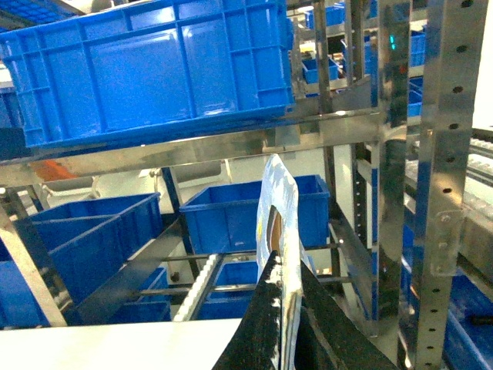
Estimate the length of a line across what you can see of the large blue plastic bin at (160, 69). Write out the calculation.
Actual size ≈ 41.7 cm
Endpoints: (18, 95), (290, 47)
Size in pixels = √((290 - 18)² + (95 - 47)²) = 276 px
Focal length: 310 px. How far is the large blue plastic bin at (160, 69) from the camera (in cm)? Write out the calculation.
Depth = focal length · actual size / size in pixels = 310 · 41.7 / 276 = 46.8 cm
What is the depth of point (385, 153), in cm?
42.6
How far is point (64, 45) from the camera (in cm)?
43.4
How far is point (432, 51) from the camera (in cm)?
39.7
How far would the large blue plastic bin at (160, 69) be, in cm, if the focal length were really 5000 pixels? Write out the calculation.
Depth = focal length · actual size / size in pixels = 5000 · 41.7 / 276 = 755.4 cm
